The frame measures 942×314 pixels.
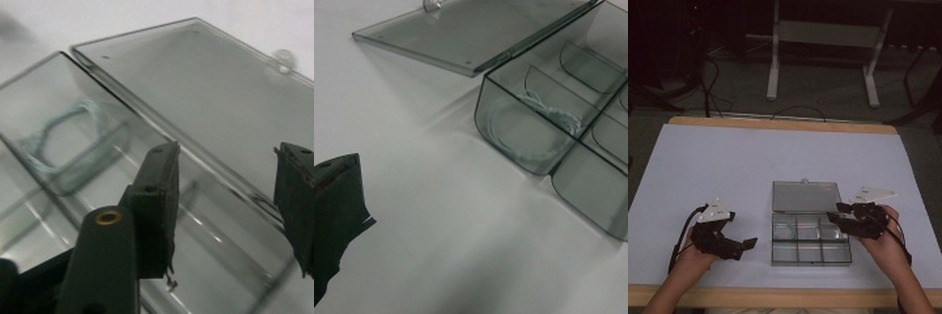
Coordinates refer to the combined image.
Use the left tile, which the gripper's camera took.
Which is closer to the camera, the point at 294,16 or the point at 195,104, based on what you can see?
the point at 195,104

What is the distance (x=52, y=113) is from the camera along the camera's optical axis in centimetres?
23.5

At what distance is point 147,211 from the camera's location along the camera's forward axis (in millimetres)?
80

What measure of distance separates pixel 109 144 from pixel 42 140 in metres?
0.053

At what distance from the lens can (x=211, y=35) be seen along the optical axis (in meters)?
0.259

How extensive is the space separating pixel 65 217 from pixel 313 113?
177 millimetres

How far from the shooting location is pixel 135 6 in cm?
29.5

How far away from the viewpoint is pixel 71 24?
0.291m

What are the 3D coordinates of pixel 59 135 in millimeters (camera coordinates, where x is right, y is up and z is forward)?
(-66, 15, 222)

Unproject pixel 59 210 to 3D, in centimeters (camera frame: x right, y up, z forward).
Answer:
(-5.7, -3.2, 19.1)

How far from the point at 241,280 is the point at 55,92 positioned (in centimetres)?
19.0

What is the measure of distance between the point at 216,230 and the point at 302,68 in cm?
14.8

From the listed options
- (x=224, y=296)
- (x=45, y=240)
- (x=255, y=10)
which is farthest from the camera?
(x=255, y=10)

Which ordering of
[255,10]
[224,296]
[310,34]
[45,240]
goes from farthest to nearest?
[255,10] → [310,34] → [45,240] → [224,296]

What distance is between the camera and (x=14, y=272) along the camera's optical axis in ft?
0.216

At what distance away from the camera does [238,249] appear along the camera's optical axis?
0.163 metres

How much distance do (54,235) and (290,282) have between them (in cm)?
13.2

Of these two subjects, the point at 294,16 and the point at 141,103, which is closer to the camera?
the point at 141,103

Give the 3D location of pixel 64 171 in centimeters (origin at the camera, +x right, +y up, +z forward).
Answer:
(-5.8, -0.9, 20.4)

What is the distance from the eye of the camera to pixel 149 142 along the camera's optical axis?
0.648 ft

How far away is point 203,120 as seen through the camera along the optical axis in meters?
0.213
